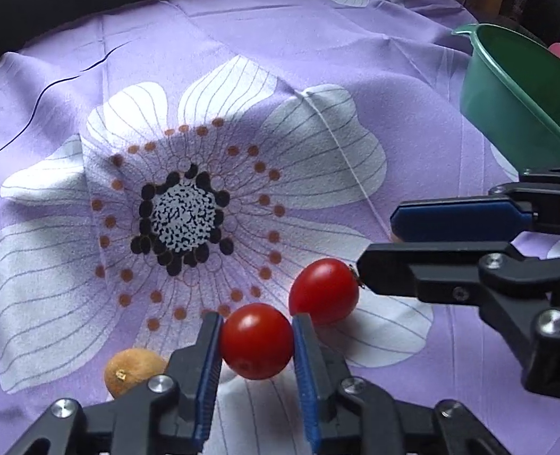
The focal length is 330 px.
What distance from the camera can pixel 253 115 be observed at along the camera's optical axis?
168mm

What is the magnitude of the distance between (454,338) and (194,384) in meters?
0.125

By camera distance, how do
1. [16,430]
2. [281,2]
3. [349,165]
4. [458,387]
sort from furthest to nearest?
[281,2]
[349,165]
[458,387]
[16,430]

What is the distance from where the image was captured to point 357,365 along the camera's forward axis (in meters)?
0.132

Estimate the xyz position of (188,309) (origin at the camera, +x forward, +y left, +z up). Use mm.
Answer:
(137, 40, -36)

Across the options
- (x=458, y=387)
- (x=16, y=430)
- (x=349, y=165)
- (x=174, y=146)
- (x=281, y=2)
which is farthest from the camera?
(x=281, y=2)

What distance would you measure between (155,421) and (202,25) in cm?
33.6

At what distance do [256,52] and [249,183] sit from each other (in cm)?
15.3

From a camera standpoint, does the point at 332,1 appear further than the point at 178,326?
Yes

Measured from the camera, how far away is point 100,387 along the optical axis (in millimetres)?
107

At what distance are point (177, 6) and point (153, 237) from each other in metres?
0.327

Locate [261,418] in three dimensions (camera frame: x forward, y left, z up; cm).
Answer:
(11.7, 0.7, -7.8)

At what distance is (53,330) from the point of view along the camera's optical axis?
110mm

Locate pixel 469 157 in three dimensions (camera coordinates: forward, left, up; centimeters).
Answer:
(17.4, -11.7, 4.4)

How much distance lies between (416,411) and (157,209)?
0.132 metres

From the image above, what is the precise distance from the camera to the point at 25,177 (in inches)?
5.46

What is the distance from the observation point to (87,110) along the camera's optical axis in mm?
173

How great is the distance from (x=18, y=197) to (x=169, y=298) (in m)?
0.098

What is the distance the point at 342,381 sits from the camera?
0.078 m

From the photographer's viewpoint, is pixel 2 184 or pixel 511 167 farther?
pixel 511 167

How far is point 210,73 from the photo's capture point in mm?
207

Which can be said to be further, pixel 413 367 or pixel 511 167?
pixel 511 167

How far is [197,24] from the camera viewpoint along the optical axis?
281mm
